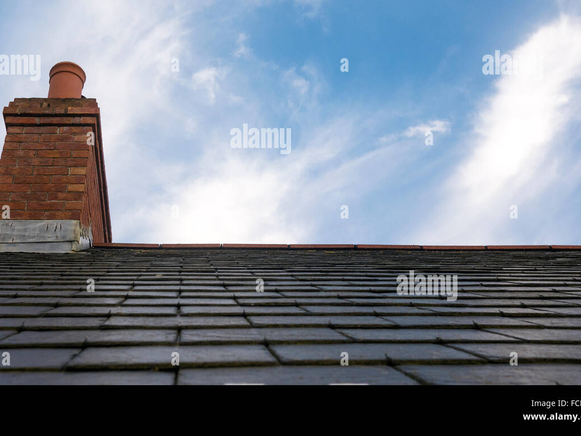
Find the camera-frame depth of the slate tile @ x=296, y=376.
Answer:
About 22 in.
